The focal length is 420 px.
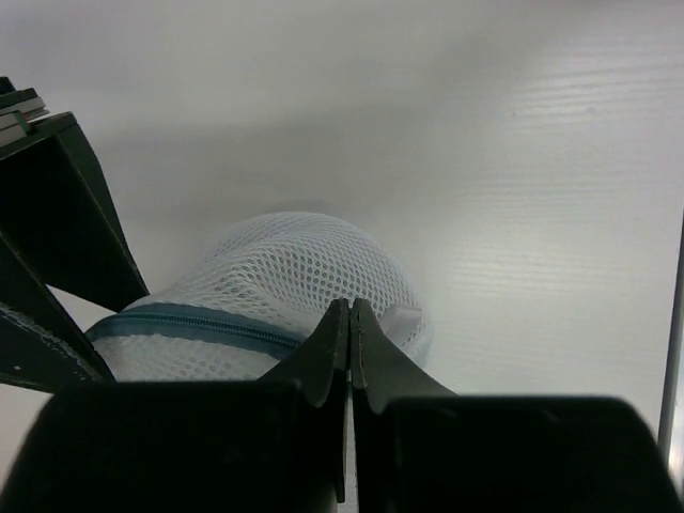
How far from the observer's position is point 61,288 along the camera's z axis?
17.7cm

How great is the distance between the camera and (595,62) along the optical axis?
0.833 feet

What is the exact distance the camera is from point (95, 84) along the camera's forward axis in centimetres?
31.4

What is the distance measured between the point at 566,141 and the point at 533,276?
0.088m

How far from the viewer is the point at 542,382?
0.279 metres

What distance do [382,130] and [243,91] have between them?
0.340ft

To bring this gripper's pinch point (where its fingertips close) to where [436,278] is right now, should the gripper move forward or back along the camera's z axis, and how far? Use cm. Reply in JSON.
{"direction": "forward", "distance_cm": 13.5}

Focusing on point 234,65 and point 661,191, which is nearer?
point 661,191

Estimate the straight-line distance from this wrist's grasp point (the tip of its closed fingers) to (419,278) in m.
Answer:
0.146

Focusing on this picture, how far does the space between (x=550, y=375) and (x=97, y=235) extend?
0.908ft

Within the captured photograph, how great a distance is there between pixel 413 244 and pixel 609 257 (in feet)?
0.410

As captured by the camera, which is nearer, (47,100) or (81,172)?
(81,172)

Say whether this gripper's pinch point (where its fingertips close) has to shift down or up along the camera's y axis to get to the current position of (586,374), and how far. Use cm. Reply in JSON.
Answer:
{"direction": "down", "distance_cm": 5.9}

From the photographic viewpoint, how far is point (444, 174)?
0.277 metres

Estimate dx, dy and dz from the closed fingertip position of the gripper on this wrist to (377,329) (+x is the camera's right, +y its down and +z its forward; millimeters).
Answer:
(7, 0, -37)

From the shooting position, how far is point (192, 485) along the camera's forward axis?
0.097 feet

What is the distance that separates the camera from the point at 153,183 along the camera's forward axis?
1.030 feet

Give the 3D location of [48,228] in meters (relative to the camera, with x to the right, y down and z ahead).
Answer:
(-0.120, -0.012, 0.165)

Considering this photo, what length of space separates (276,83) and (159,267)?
0.163 metres

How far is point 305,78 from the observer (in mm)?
286

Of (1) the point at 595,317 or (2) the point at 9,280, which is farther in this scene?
(1) the point at 595,317

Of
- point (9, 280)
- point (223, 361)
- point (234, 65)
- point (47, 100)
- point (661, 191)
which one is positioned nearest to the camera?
point (9, 280)

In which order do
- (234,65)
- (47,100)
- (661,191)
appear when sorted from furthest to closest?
(47,100) > (234,65) > (661,191)

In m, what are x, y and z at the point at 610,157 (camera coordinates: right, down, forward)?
(0.164, -0.062, 0.258)

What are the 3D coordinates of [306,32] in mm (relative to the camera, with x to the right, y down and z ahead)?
(-28, -153, 283)

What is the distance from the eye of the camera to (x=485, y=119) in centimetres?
26.8

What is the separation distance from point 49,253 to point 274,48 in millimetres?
199
